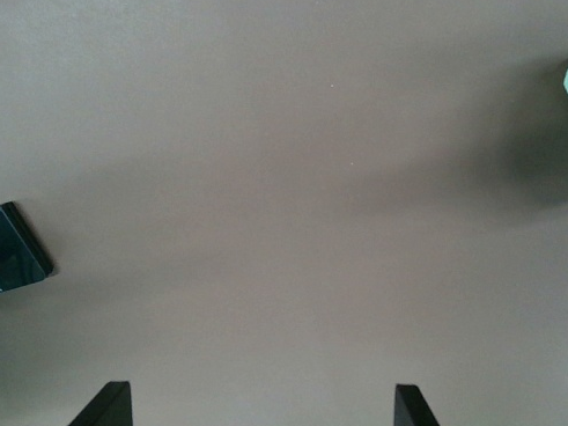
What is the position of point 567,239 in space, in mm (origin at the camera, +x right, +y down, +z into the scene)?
(268, 25, 412)

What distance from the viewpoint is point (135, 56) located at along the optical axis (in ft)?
1.233

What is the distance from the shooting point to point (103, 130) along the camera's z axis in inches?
15.87

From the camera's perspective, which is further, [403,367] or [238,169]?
[403,367]

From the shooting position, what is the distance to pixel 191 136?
40.0cm

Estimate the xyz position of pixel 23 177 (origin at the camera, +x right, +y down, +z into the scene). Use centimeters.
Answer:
(-24.5, -3.3, 42.8)

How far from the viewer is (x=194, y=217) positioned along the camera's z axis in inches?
16.98

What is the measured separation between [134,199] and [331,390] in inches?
12.02

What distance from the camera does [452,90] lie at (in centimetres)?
36.7

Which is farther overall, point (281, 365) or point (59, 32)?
point (281, 365)

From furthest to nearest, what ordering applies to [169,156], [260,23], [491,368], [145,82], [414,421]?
[491,368], [169,156], [145,82], [260,23], [414,421]

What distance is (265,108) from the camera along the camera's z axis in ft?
1.262

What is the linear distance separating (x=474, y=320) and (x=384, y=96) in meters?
0.252

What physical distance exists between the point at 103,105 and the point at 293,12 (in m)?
0.180

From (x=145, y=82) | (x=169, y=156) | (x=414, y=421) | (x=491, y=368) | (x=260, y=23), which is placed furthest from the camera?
(x=491, y=368)

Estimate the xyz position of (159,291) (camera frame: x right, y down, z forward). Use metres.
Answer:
(-0.131, 0.082, 0.469)

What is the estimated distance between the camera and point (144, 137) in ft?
1.323

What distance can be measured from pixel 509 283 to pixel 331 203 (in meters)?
0.198

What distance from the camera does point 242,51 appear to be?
14.49 inches

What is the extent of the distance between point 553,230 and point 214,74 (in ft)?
1.110

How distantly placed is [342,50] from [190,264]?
9.78 inches

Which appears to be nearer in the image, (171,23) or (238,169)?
(171,23)

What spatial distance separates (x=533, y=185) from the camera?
39.4 cm
